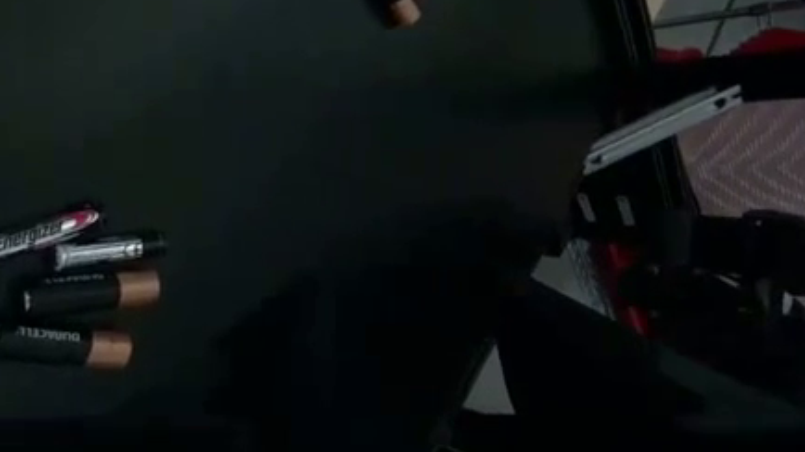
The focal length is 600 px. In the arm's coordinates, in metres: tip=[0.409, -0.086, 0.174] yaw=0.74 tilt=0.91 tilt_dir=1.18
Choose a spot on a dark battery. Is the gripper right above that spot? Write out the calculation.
Dark battery: pixel (80, 293)
Where the gripper would land: (47, 243)
Offset right in the image ≈ 0.011 m
Offset up in the image ≈ -0.019 m
Image right, in the arm's axes = (cos(yaw), sin(yaw)) = (cos(0.74), sin(0.74)) = (0.738, 0.674)
Image up, in the arm's axes = (-sin(yaw), cos(yaw)) = (-0.674, 0.738)
Move = offset right · image right + offset up · image up = 0.011 · (0.738, 0.674) + (-0.019) · (-0.674, 0.738) = (0.021, -0.007) m
Goal = tip + move = (0.409, -0.086) + (0.021, -0.007) = (0.430, -0.093) m
Length of the move = √(0.021² + (-0.007)²) = 0.022 m
Lined up (within 0.02 m)? 0.022 ≥ 0.02, so no
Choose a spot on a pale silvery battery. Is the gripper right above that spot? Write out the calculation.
Pale silvery battery: pixel (121, 249)
Where the gripper would land: (47, 243)
Offset right in the image ≈ 0.026 m
Offset up in the image ≈ -0.004 m
Image right, in the arm's axes = (cos(yaw), sin(yaw)) = (cos(0.74), sin(0.74)) = (0.738, 0.674)
Image up, in the arm's axes = (-sin(yaw), cos(yaw)) = (-0.674, 0.738)
Move = offset right · image right + offset up · image up = 0.026 · (0.738, 0.674) + (-0.004) · (-0.674, 0.738) = (0.022, 0.015) m
Goal = tip + move = (0.409, -0.086) + (0.022, 0.015) = (0.431, -0.071) m
Length of the move = √(0.022² + 0.015²) = 0.027 m
Lined up (within 0.02 m)? 0.027 ≥ 0.02, so no
